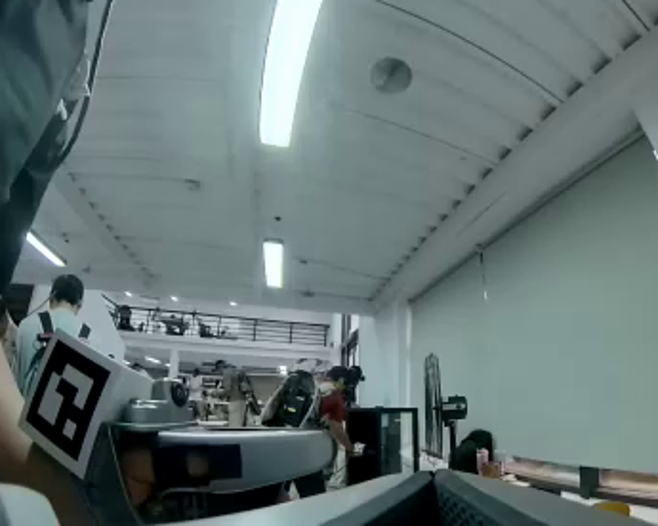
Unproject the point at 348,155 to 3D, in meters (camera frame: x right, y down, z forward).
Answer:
(0.123, -0.872, 2.418)

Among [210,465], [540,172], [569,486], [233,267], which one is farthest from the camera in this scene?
[233,267]

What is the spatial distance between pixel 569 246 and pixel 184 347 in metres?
5.382

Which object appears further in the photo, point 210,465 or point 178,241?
point 178,241

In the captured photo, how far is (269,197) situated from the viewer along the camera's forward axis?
2.979 metres

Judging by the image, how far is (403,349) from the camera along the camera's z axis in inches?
152.19

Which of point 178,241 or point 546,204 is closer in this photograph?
point 546,204

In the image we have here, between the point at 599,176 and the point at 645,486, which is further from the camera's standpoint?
the point at 599,176

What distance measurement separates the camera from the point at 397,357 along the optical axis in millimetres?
3839

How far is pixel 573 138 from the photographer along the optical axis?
4.591ft

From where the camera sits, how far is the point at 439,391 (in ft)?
5.173

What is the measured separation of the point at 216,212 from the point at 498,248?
276.1 cm

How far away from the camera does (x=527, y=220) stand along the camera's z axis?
199.2cm

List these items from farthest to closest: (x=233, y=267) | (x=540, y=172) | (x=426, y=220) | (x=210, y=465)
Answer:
(x=233, y=267)
(x=426, y=220)
(x=540, y=172)
(x=210, y=465)

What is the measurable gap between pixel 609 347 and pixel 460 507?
1765 millimetres

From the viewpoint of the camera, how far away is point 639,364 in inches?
31.84

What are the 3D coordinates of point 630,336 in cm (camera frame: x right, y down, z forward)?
(151.0, 30.1, 91.2)

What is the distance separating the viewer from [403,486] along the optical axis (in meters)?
0.077

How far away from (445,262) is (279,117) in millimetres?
2222

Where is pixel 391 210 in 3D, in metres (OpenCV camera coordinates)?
(0.606, -0.539, 2.933)

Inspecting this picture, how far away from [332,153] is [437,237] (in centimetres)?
138.5

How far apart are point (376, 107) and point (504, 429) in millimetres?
2599

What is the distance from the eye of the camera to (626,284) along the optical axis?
1.013 meters
